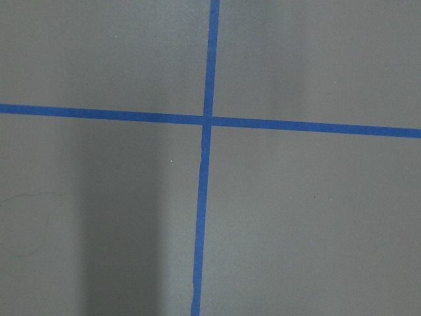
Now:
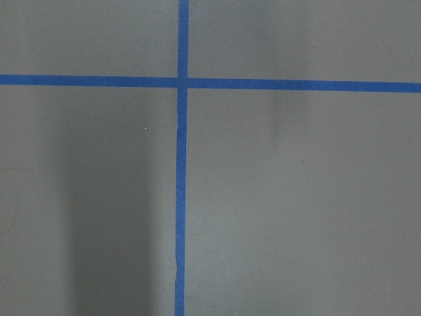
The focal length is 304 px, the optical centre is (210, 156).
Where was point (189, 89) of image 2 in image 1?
[213, 127]
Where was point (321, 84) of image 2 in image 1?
[333, 127]
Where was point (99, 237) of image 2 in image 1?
[122, 260]
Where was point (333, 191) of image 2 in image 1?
[342, 226]
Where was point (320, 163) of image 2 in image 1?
[330, 199]
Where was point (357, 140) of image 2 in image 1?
[365, 179]
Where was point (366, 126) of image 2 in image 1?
[374, 167]
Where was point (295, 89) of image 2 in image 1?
[309, 130]
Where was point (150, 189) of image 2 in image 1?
[173, 217]
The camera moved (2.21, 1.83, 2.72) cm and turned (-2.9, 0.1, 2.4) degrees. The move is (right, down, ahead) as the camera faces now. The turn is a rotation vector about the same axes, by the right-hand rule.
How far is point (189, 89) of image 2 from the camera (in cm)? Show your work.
Match in image 1: (213, 127)
Lens distortion: small
Without the rotation = (213, 127) rotated by (2.9, -0.1, -2.4) degrees = (211, 111)
Shift in x = 211 - 189 = 22 px
Pixels from centre = 211 - 210 = 1 px
Depth = (focal length × move right - pixels from centre × move ahead) / shift = (304 × 2.21 - 1 × 2.72) / 22 = (671.84 - 2.72) / 22 = 669.12 / 22 = 30.4 cm
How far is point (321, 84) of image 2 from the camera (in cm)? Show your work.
Match in image 1: (333, 127)
Lens distortion: small
Without the rotation = (333, 127) rotated by (2.9, -0.1, -2.4) degrees = (332, 106)
Shift in y = 106 - 84 = 22 px
Pixels from centre = 106 - 156 = -50 px
Depth = (focal length × move down - pixels from centre × move ahead) / shift = (304 × 1.83 - (-50) × 2.72) / 22 = (556.32 - (-136)) / 22 = 692.32 / 22 = 31.5 cm
